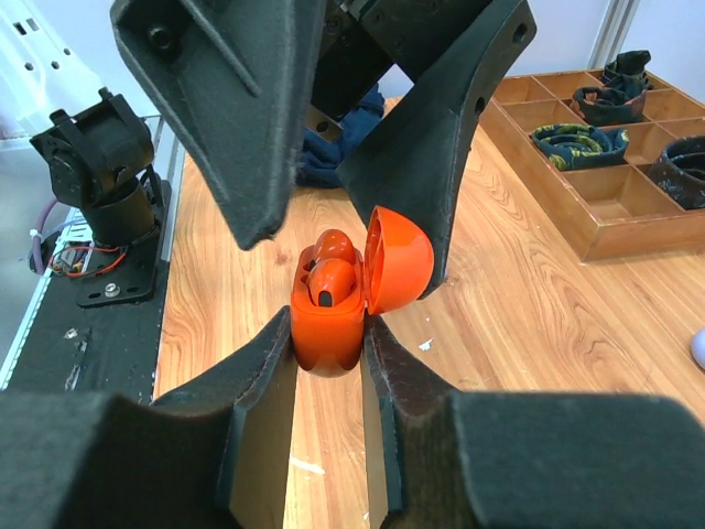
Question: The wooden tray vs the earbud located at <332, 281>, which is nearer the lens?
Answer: earbud

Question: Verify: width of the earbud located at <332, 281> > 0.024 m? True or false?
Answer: False

